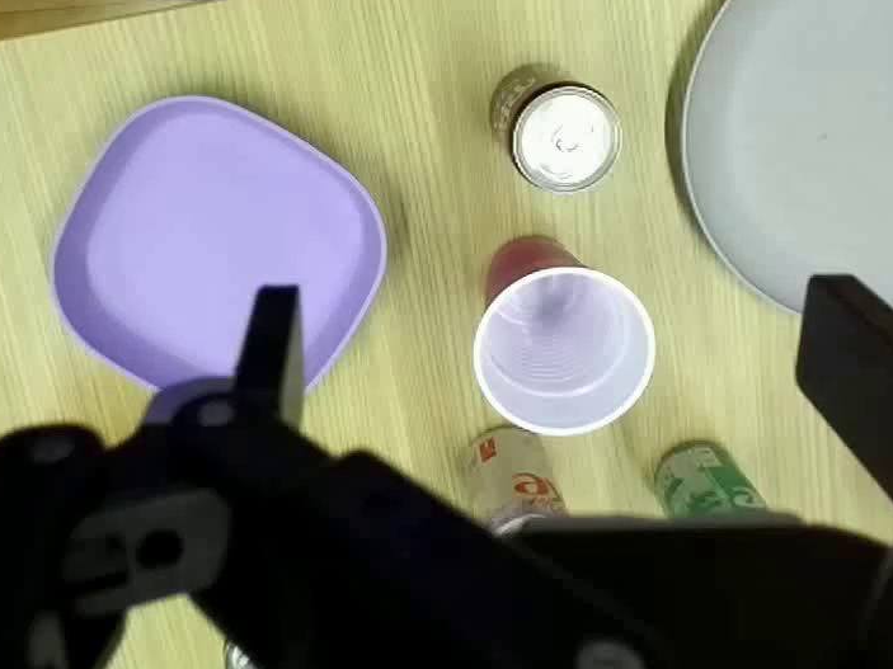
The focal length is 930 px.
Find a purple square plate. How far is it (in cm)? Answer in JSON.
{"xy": [220, 212], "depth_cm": 57.9}
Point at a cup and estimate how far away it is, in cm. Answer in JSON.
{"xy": [564, 348], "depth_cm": 54.9}
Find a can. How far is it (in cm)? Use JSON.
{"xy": [553, 117], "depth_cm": 45.6}
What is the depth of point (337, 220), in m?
0.58
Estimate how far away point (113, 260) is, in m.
0.59
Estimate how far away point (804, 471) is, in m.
0.62
